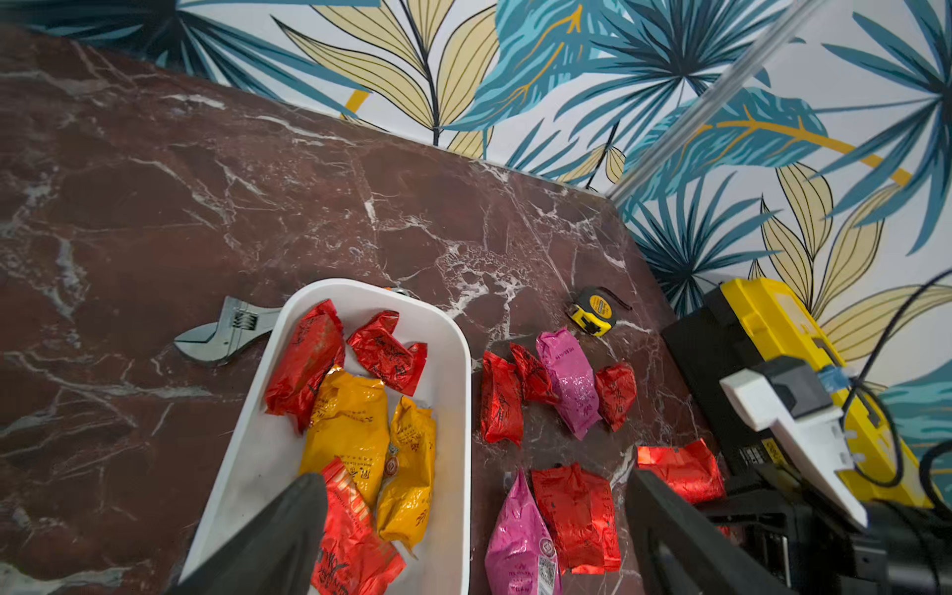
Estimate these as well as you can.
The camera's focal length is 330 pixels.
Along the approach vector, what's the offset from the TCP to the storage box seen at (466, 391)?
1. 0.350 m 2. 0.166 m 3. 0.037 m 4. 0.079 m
2. 0.166 m
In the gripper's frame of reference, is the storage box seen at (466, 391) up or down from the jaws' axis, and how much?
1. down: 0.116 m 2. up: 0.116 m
1. down: 0.116 m
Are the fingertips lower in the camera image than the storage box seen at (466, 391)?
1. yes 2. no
1. yes
